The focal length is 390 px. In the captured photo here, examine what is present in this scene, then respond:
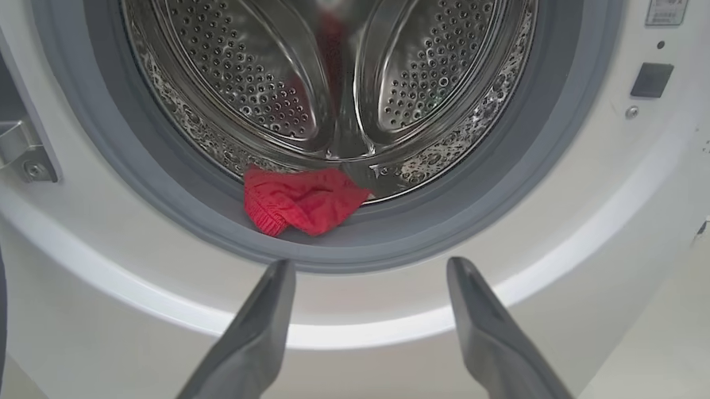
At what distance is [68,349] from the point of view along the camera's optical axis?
323 millimetres

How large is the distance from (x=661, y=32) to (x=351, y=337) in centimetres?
30.8

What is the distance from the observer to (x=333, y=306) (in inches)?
12.70

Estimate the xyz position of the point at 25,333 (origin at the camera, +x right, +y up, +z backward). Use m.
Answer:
(-0.274, -0.111, -0.311)

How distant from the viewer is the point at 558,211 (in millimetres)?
277

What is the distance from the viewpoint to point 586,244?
0.956 feet

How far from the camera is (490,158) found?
272 mm

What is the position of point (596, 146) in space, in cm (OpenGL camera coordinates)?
(16.1, 3.5, -25.6)

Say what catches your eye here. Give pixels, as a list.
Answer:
- steel drum [341, 51]

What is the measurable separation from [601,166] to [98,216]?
1.124 feet

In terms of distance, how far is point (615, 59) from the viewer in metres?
0.225

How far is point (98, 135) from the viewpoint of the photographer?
23.4cm

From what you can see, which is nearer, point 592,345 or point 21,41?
point 21,41

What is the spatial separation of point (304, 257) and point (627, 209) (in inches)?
9.49

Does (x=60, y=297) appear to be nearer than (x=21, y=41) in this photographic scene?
No

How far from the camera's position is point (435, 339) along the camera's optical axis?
356mm

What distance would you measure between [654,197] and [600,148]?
0.060 m
